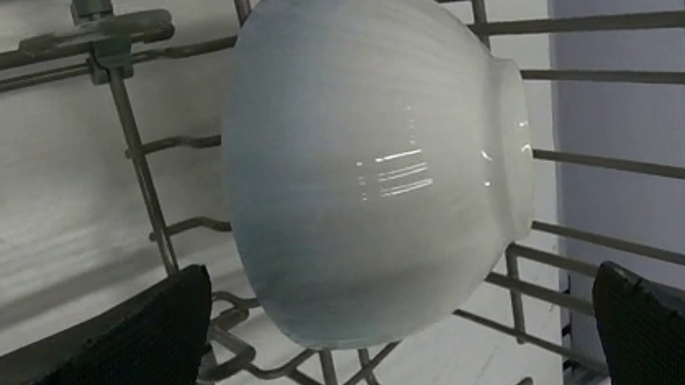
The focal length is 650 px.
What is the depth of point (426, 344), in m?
0.36
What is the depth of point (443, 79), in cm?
16.8
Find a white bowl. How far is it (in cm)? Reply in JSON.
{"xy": [379, 161], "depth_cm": 15.8}
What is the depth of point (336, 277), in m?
0.16
